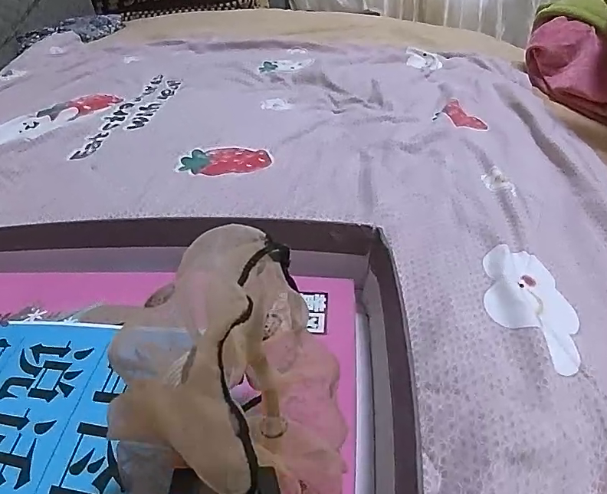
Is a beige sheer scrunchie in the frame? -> yes
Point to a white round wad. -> This image doesn't seem to have a white round wad in it.
